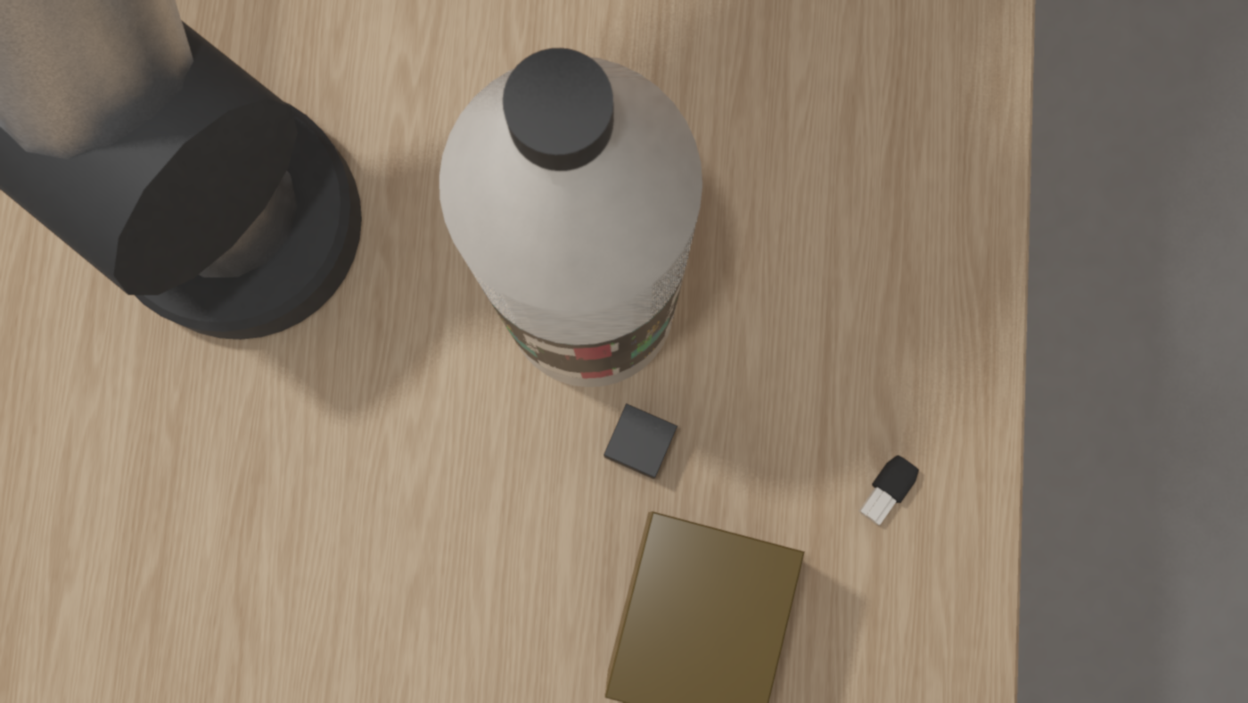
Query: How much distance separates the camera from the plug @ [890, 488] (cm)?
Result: 60.5 cm
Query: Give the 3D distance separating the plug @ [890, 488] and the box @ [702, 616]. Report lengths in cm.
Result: 14.0 cm
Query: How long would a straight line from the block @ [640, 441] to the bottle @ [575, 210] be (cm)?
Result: 25.3 cm
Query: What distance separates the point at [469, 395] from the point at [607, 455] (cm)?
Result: 8.4 cm
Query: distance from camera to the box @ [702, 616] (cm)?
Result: 51.8 cm
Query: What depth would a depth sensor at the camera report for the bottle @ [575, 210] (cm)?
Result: 35.7 cm
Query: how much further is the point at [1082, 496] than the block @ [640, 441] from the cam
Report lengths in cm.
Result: 69.4 cm
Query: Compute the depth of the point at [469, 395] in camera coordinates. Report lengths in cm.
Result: 62.6 cm
